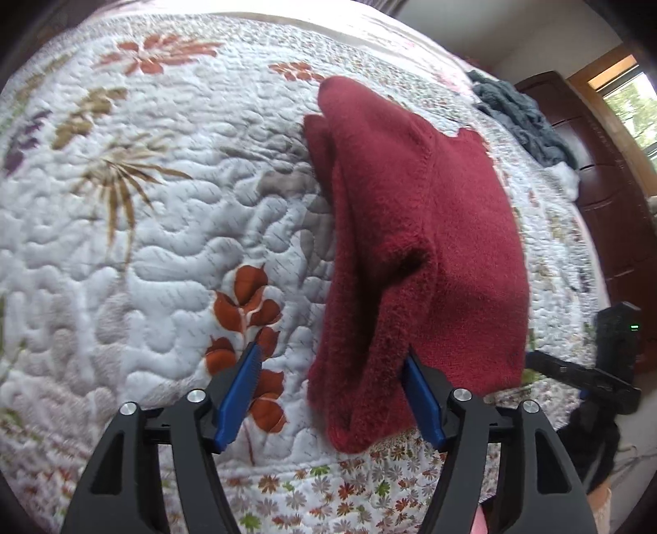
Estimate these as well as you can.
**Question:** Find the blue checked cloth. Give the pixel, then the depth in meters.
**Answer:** No blue checked cloth in view, so I can't say.

